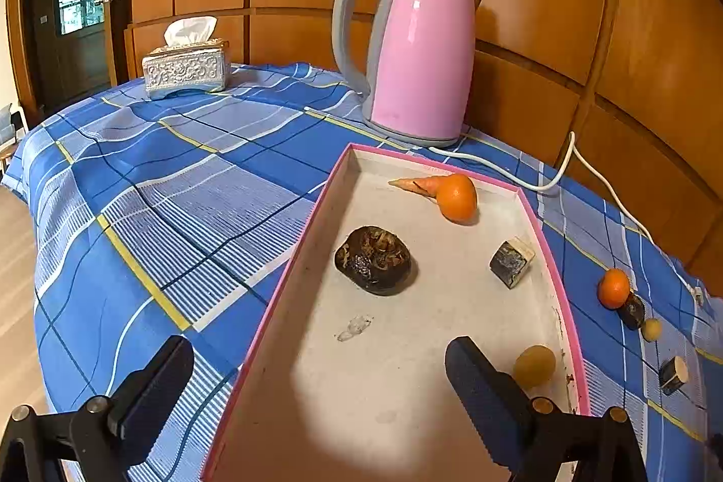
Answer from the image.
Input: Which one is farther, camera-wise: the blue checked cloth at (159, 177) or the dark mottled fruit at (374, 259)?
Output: blue checked cloth
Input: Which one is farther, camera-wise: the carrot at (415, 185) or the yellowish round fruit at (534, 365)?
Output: carrot
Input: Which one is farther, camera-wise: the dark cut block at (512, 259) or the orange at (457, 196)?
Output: orange
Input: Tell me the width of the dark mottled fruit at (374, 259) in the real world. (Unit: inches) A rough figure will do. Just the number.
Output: 2
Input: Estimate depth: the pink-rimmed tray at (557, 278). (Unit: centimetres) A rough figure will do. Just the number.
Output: 18
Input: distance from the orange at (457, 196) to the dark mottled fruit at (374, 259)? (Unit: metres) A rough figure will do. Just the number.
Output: 0.11
